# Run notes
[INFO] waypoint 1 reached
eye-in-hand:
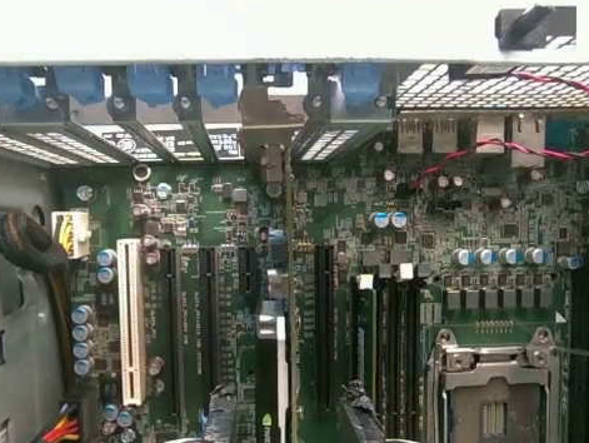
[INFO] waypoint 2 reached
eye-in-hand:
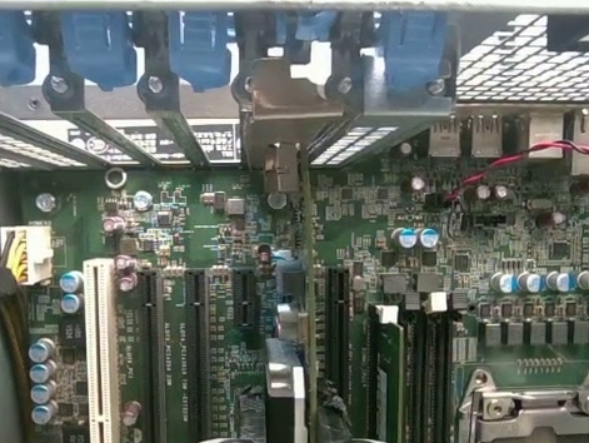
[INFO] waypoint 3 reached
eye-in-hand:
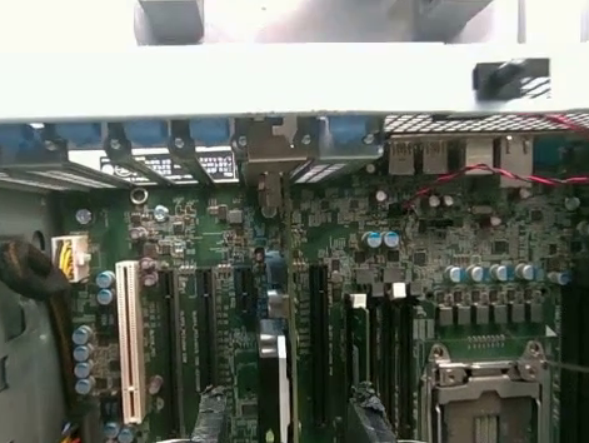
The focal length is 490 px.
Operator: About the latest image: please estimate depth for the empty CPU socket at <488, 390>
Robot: 27.5cm
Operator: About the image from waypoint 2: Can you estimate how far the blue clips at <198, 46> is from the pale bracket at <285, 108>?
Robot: 2.5cm
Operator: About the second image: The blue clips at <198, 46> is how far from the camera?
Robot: 9.5cm
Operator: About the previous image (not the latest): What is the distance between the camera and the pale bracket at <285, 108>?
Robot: 11.1cm
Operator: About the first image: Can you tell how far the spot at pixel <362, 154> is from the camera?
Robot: 26.9cm
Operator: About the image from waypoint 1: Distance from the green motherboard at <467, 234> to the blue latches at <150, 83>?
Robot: 19.6cm
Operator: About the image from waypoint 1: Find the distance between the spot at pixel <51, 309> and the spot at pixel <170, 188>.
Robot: 8.9cm
